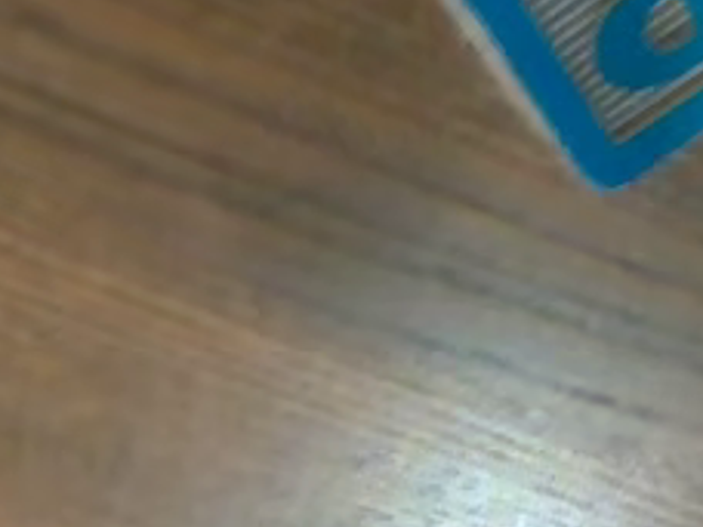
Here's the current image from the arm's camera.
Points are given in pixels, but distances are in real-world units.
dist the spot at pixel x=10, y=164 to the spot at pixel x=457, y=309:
6.3 centimeters
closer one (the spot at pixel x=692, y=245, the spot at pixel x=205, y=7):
the spot at pixel x=205, y=7
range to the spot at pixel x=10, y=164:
12.4 centimeters
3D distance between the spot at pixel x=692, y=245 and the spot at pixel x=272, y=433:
6.4 centimeters
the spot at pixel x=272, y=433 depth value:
14.7 centimeters
